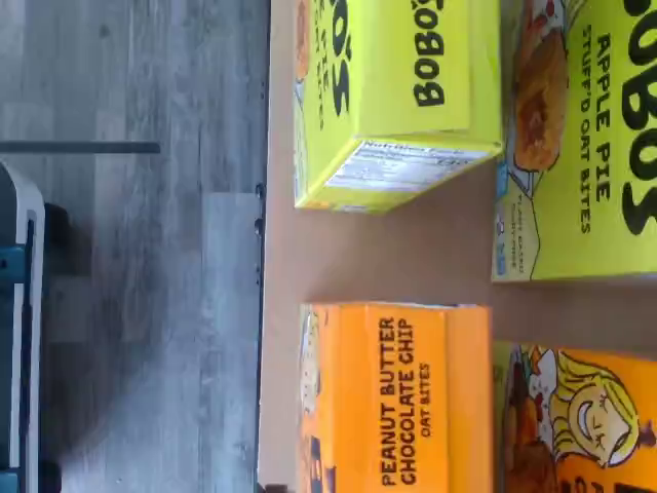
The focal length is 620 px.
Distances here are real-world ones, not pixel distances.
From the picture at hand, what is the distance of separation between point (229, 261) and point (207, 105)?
26.8 centimetres

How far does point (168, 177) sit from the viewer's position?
1.04 m

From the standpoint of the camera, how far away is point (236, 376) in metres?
1.03

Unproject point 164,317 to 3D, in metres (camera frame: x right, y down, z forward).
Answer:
(-0.285, 0.099, 1.027)

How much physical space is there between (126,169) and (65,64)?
204 mm

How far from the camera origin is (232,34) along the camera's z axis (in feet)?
3.51

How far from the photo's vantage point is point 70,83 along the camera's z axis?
1036 millimetres

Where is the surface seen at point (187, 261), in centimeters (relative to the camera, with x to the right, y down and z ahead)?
(-25.1, 0.6, 103.6)

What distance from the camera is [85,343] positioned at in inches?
39.88

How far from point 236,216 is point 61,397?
0.40 m

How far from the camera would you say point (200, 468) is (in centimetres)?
101.1

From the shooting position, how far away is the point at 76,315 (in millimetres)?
1015

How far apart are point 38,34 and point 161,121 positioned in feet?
0.82

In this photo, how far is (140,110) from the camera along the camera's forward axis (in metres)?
1.04

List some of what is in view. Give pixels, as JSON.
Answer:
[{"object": "orange box", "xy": [394, 395]}, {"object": "top shelf", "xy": [412, 258]}]
